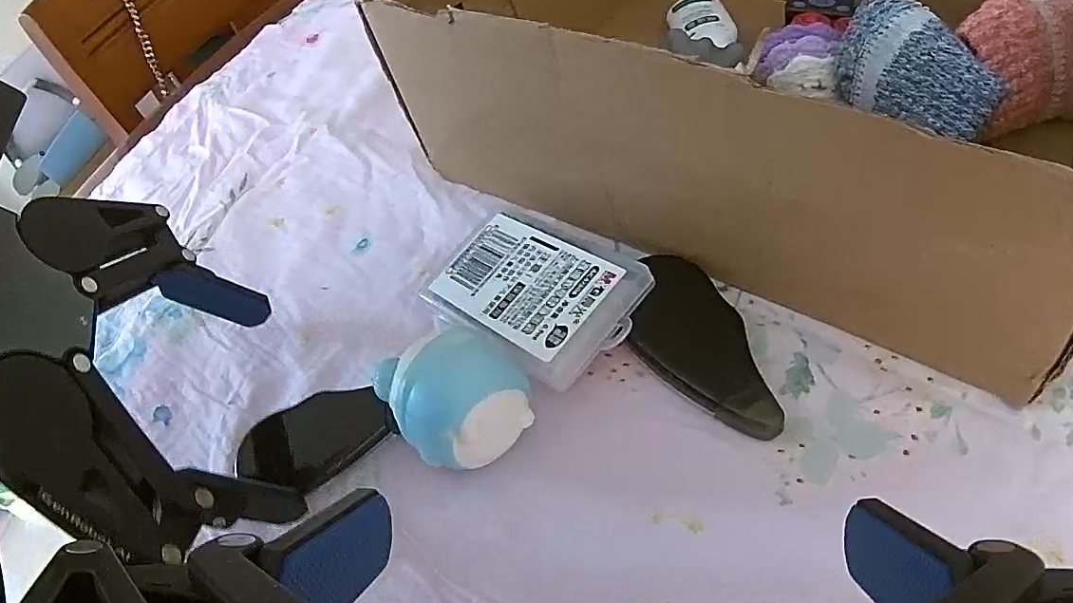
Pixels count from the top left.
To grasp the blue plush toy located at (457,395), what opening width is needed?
about 0.043 m
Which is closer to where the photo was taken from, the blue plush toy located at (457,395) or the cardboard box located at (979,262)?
the cardboard box
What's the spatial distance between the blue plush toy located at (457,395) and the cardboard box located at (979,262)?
about 0.160 m
